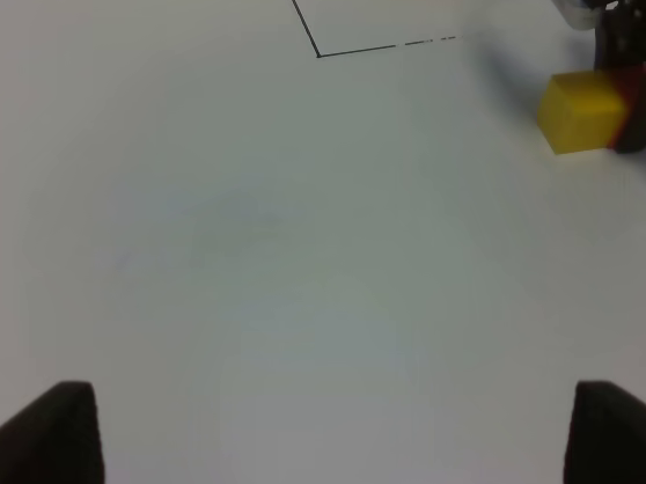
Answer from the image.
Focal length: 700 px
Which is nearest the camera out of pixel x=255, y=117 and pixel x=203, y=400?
pixel x=203, y=400
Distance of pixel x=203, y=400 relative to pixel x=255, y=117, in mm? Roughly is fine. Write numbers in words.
one hundred eighty-nine millimetres
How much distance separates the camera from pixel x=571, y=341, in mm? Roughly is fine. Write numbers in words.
three hundred seventy millimetres
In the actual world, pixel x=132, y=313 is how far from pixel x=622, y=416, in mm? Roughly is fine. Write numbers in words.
two hundred ninety-five millimetres
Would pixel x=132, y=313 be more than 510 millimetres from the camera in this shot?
no
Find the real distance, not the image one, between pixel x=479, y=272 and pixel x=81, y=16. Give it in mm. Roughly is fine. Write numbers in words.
three hundred twenty-three millimetres
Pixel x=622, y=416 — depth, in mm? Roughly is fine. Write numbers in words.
one hundred two millimetres
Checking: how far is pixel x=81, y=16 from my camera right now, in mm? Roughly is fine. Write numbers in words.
four hundred eighty-eight millimetres
